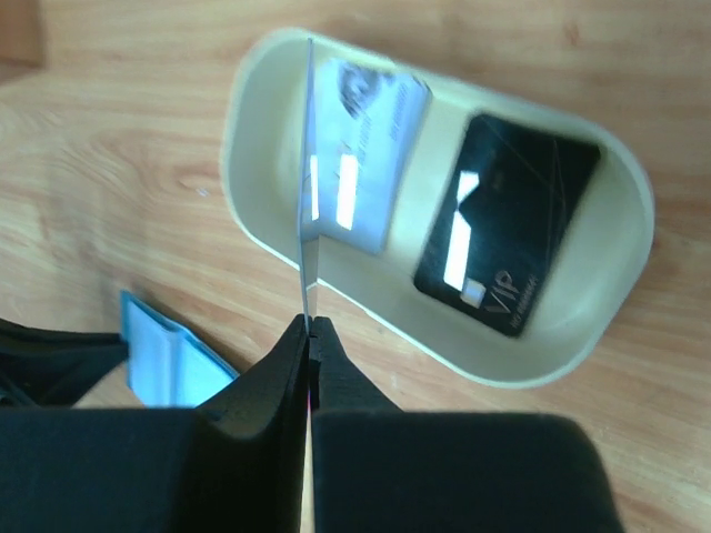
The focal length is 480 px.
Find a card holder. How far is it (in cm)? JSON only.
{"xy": [161, 361], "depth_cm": 37.2}
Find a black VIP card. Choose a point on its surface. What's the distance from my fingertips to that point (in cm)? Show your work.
Where the fingertips would meet: pixel (313, 326), depth ≈ 14.9 cm
Black VIP card: pixel (509, 222), depth ≈ 20.2 cm
Forward = object depth - fingertip depth = 20.2 - 14.9 = 5.3 cm
Right of the fingertips ≈ 8.0 cm
Down from the fingertips ≈ -3.7 cm
Straight-line distance = sqrt(forward^2 + right^2 + down^2) = sqrt(5.3^2 + 8.0^2 + (-3.7)^2) = 10.3 cm
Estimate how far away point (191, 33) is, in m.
0.31
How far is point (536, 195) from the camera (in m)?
0.19
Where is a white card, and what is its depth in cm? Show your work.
Pixel: (367, 156)
Edges: (327, 234), (377, 70)
Size in pixels = sqrt((377 - 327)^2 + (234 - 70)^2) = 171 px
Actual size ≈ 8.6 cm
Distance = focal length * actual size / size in pixels = 480 * 8.6 / 171 = 24.1 cm
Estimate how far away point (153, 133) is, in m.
0.35
